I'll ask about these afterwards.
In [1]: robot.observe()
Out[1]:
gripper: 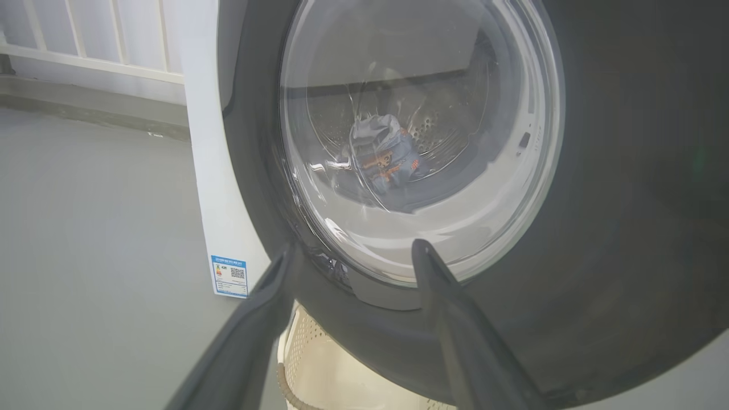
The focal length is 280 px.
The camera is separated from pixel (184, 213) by 0.827 m.
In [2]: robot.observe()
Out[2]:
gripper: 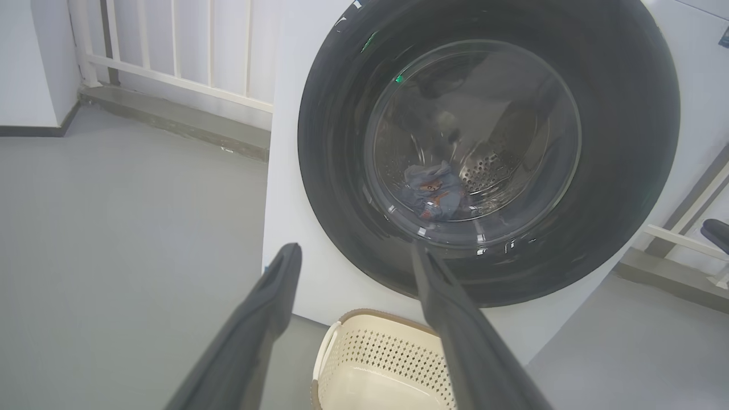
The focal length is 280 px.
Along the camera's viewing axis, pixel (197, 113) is 1.415 m out.
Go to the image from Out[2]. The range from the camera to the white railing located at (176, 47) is 1.166 m.
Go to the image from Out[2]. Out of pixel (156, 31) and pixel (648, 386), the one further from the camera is pixel (156, 31).
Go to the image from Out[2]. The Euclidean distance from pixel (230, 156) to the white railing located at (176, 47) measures 0.510 m.
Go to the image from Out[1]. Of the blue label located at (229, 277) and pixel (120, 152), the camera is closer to the blue label located at (229, 277).
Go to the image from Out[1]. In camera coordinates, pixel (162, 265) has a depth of 0.658 m.
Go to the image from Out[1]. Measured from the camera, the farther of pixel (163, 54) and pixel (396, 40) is pixel (163, 54).
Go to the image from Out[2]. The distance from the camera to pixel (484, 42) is 0.331 m.
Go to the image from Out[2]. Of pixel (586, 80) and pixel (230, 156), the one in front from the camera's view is pixel (586, 80).
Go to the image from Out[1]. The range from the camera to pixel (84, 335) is 0.486 m.
